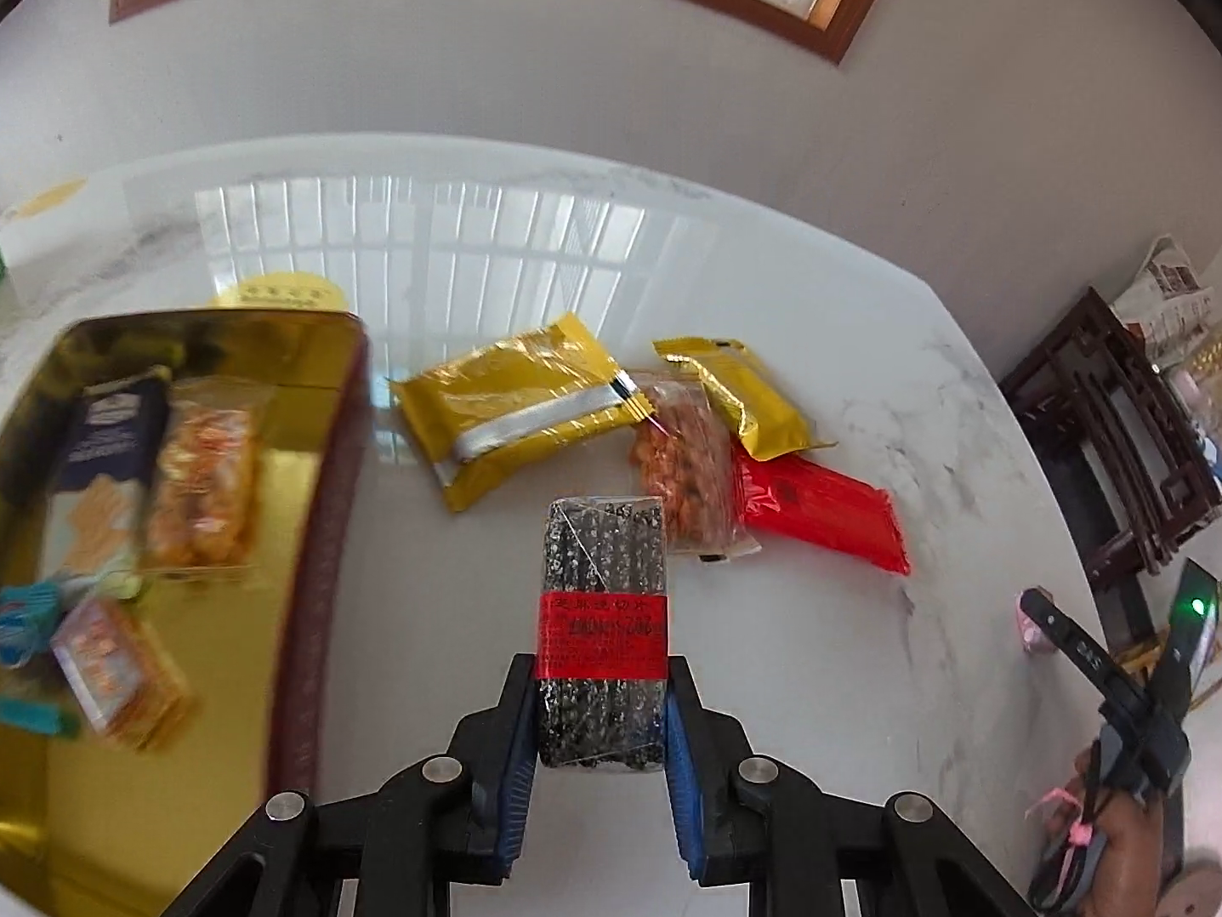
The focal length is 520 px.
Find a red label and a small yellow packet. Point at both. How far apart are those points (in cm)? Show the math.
Red label: at (605, 629), depth ≈ 10.7 cm
Small yellow packet: at (744, 401), depth ≈ 25.4 cm
Offset in the image plane ≈ 11.4 cm
Depth offset = 25.4 - 10.7 = 14.7 cm
Distance = √(offset in the image plane² + depth offset²) = √(11.4² + 14.7²) = 18.6 cm
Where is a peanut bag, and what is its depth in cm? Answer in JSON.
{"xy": [684, 475], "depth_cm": 22.1}
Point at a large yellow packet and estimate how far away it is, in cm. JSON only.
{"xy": [517, 409], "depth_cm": 21.2}
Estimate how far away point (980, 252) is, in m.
1.096
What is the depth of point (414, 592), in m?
0.186
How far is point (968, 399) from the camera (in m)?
0.414
